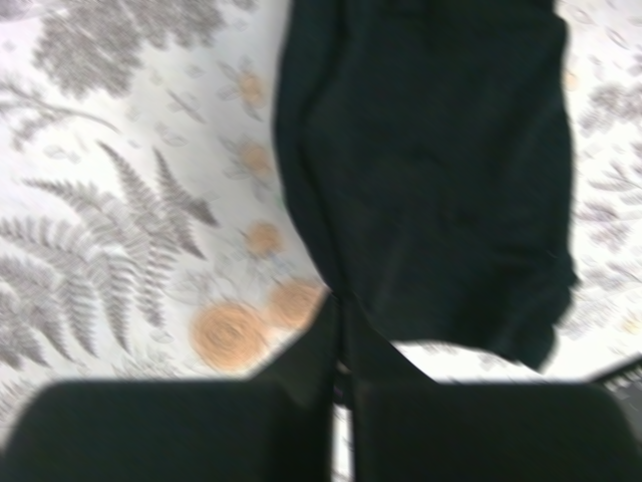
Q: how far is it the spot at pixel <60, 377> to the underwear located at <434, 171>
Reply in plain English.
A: Roughly 9.1 inches.
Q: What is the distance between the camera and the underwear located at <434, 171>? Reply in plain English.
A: Around 8.8 inches.
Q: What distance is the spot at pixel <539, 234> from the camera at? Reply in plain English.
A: Roughly 8.9 inches from the viewpoint.
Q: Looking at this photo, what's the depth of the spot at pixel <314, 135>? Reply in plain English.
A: Roughly 8.6 inches from the viewpoint.
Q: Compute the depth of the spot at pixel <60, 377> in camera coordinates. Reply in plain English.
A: The spot at pixel <60, 377> sits about 9.5 inches away.
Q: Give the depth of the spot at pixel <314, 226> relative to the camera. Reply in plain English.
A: It's about 9.0 inches away.
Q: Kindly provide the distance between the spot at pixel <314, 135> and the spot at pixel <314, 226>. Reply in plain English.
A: Best guess: 1.8 inches.
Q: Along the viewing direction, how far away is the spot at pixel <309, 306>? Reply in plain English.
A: It's 9.4 inches away.
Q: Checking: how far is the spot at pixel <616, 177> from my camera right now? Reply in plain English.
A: I'd say 9.1 inches.
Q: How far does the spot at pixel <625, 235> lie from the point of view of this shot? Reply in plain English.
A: Around 9.2 inches.
